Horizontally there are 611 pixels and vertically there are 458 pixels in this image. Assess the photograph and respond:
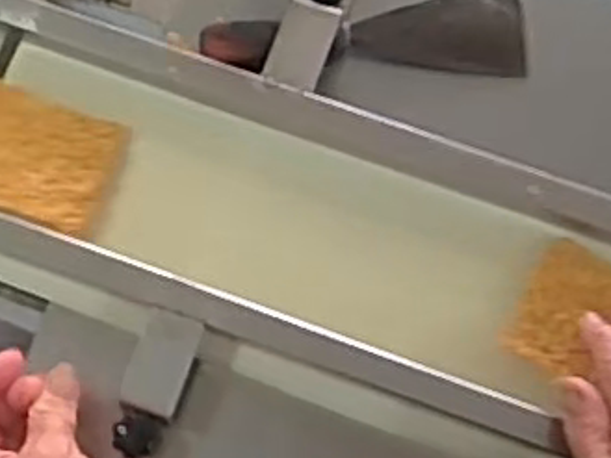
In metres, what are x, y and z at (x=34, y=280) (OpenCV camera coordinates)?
(-0.147, 0.028, 0.631)

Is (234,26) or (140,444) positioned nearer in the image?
(140,444)

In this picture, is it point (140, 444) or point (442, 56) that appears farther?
point (442, 56)

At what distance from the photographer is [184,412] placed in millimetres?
638

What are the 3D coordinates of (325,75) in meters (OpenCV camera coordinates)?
(0.011, -0.088, 0.675)

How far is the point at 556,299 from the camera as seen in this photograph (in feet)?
2.070

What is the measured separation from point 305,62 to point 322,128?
4.1 cm

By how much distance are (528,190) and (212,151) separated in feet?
0.558

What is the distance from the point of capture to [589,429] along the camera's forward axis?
1.868 ft

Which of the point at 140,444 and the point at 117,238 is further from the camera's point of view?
the point at 117,238

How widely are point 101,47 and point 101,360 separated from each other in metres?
0.176

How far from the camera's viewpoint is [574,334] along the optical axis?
62.3 cm

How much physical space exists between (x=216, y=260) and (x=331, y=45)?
0.135m

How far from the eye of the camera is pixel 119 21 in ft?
2.207

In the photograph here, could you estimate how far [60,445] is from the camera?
54.4 cm

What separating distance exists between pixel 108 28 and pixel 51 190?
0.097 m

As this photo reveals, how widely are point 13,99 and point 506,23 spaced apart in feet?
0.908

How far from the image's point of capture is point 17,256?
63.9 centimetres

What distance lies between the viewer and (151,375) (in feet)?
2.001

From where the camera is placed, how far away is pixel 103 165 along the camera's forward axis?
2.108 feet

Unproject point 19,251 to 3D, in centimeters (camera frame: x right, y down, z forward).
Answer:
(-15.7, 1.2, 63.8)
